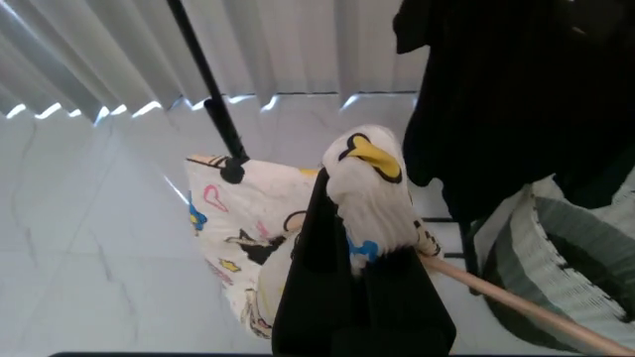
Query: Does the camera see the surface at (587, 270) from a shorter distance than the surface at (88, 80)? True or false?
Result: True.
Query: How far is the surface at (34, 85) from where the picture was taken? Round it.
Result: About 5 feet.
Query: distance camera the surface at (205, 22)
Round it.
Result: About 4 feet.
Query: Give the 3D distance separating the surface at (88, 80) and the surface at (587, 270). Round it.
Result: About 7 feet.
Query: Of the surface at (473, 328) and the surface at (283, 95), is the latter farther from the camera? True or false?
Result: True.
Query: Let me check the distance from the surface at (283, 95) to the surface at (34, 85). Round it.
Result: About 4 feet.
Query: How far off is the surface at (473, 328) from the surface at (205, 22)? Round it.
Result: About 5 feet.
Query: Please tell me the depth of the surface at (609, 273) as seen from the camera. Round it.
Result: About 3 feet.
